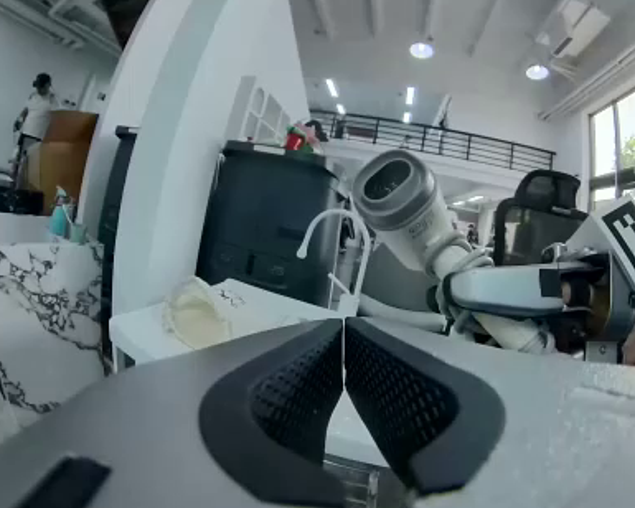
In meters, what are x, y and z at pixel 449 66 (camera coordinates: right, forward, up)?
(3.485, 4.776, 4.807)

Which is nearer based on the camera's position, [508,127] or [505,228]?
[505,228]

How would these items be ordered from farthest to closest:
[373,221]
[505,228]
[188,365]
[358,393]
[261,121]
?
1. [261,121]
2. [505,228]
3. [373,221]
4. [358,393]
5. [188,365]

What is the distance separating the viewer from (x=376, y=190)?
0.21 meters

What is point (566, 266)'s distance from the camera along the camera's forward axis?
5.44 inches

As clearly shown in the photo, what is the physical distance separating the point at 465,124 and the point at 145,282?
728.0 centimetres

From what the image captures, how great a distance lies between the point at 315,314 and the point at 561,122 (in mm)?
8209

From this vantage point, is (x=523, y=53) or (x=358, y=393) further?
(x=523, y=53)

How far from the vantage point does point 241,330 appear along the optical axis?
629 millimetres

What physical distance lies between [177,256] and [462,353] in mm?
1005

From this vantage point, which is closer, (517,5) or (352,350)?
(352,350)

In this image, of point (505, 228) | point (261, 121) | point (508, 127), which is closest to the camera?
point (505, 228)

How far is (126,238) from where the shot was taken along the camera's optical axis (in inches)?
31.89

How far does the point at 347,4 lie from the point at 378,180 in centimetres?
712.5

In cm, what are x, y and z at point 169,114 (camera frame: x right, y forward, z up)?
(-52.8, 71.0, 44.9)

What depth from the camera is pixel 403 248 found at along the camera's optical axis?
0.715 feet

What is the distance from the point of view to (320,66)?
5.60 m

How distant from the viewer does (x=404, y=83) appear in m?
5.26

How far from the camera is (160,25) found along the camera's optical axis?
112.8 cm

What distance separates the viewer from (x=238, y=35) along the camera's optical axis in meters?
0.74

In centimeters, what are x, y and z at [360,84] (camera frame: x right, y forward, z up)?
(112.5, 568.1, 457.8)

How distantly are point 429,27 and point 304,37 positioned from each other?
3.49m

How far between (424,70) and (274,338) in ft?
24.19
